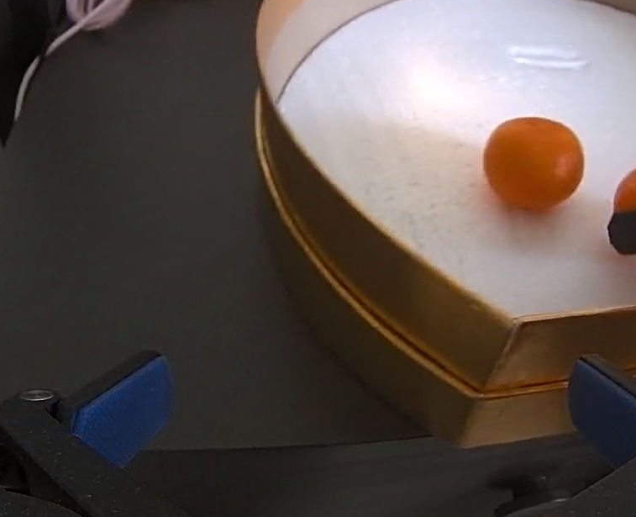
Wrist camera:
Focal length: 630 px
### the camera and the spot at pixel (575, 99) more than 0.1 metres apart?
Yes

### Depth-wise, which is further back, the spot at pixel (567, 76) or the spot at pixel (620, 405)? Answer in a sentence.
Checking the spot at pixel (567, 76) against the spot at pixel (620, 405), the farther from the camera turns out to be the spot at pixel (567, 76).

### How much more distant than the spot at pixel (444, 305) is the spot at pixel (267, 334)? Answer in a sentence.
The spot at pixel (267, 334) is farther from the camera than the spot at pixel (444, 305) by 0.083 metres.

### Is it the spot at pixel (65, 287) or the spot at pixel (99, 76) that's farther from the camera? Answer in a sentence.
Measured from the camera, the farther of the spot at pixel (65, 287) and the spot at pixel (99, 76) is the spot at pixel (99, 76).

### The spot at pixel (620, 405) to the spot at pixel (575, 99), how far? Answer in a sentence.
The segment joining the spot at pixel (620, 405) and the spot at pixel (575, 99) has a length of 0.275 metres.

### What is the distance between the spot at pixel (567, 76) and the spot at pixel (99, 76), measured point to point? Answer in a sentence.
The 3D distance between the spot at pixel (567, 76) and the spot at pixel (99, 76) comes to 0.294 metres.

